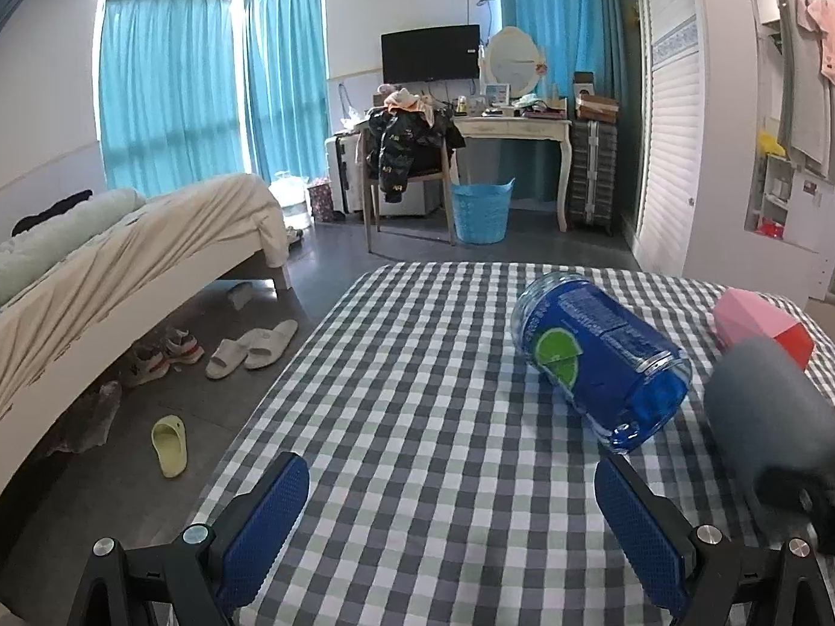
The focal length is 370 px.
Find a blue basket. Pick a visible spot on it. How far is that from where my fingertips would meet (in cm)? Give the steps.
Where the fingertips would meet: at (450, 450), depth ≈ 13.1 cm
Blue basket: at (479, 203), depth ≈ 182.1 cm
Ahead = object depth - fingertip depth = 182.1 - 13.1 = 169.0 cm
Right of the fingertips ≈ 15.2 cm
Down from the fingertips ≈ -81.8 cm
Straight-line distance = √(ahead² + right² + down²) = √(169.0² + 15.2² + (-81.8)²) = 188.4 cm
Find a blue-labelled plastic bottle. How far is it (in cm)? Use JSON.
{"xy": [620, 372], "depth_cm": 16.7}
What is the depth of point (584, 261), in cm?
177.6
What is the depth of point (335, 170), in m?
2.347
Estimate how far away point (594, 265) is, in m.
1.727
